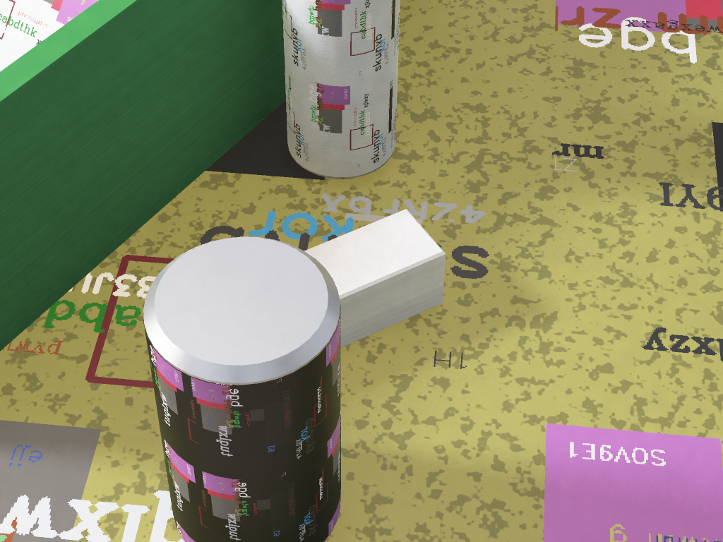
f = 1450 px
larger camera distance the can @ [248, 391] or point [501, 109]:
point [501, 109]
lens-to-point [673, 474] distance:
0.585 meters
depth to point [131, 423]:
0.600 meters
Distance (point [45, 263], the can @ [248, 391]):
0.193 meters
